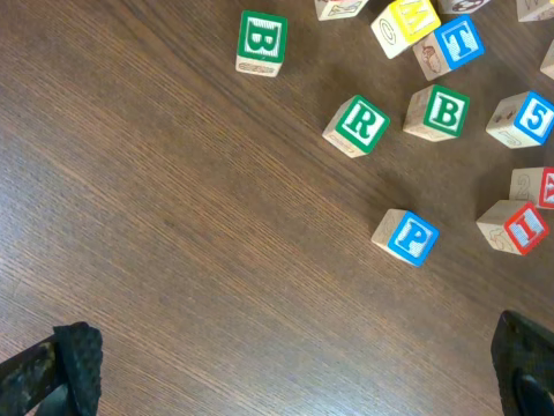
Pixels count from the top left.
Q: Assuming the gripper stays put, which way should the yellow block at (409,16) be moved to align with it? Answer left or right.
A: left
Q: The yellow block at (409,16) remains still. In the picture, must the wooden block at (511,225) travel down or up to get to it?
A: up
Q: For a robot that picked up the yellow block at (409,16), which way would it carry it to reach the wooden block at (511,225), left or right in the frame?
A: right
